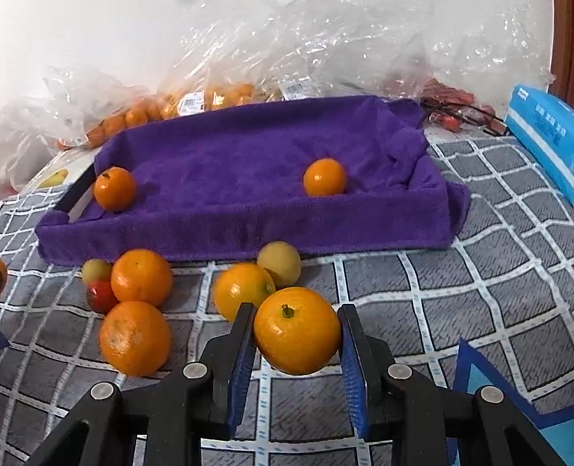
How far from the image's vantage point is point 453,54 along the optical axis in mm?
365

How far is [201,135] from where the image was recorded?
1.169 ft

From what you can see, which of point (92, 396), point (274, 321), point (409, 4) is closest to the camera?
point (92, 396)

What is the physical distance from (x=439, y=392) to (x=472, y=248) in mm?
149

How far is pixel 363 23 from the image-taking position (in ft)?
0.933

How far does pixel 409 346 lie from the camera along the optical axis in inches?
5.61

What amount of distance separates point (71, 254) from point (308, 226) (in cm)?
19.4

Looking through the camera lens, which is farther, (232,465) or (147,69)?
(147,69)

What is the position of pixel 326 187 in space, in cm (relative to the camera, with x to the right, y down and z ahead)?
(2.8, -3.2, 21.9)

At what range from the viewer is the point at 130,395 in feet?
0.230

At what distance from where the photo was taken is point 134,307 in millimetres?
149

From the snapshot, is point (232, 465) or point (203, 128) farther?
point (203, 128)

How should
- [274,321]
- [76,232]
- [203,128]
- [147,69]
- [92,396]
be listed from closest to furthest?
[92,396]
[274,321]
[76,232]
[203,128]
[147,69]

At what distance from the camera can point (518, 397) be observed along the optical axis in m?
0.104

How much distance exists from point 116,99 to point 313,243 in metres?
0.419

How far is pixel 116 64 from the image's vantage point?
47.4 centimetres

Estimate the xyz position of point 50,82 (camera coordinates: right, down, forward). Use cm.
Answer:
(-35.3, -22.2, 32.0)

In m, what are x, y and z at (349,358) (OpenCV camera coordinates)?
(0.020, 0.040, 0.092)

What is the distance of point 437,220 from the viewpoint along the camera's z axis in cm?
18.1

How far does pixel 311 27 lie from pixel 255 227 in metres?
0.304

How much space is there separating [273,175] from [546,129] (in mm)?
278

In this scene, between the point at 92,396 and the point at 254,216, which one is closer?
the point at 92,396

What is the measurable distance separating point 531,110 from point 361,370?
0.327m
